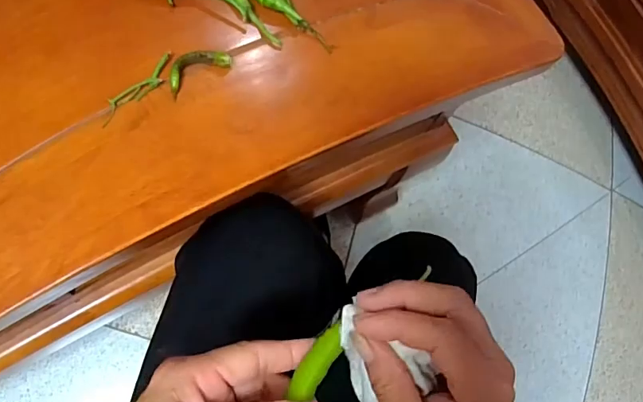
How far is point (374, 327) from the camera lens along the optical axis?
0.216 m

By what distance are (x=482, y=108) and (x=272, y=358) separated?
898mm

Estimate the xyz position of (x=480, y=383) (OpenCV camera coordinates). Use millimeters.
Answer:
(72, 77, 198)

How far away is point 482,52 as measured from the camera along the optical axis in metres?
0.339

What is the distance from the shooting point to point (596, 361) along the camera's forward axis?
0.899m

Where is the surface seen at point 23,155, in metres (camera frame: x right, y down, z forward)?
(-0.183, -0.037, 0.267)

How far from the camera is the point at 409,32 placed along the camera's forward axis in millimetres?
333

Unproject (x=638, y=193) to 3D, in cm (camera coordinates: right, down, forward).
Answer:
(80.2, -6.5, 105.6)

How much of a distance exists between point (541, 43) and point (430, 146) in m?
0.223

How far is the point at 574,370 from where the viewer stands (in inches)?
34.74

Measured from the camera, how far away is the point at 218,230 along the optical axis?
1.287 ft

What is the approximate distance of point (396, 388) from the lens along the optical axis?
0.709 ft

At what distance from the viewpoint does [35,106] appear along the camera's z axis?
0.277 metres

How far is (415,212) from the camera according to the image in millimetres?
903
